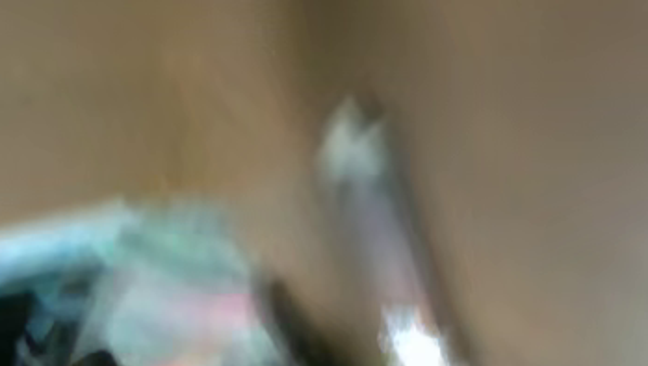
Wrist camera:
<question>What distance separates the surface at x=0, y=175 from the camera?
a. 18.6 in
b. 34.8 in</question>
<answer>b</answer>
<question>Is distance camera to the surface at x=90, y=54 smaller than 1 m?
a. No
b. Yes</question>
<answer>b</answer>
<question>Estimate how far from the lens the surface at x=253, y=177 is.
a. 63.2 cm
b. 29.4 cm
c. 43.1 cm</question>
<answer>a</answer>
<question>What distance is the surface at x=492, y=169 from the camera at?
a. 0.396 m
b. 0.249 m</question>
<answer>b</answer>
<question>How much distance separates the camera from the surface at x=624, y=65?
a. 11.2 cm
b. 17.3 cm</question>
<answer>b</answer>
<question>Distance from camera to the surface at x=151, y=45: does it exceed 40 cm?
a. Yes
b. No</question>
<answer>a</answer>
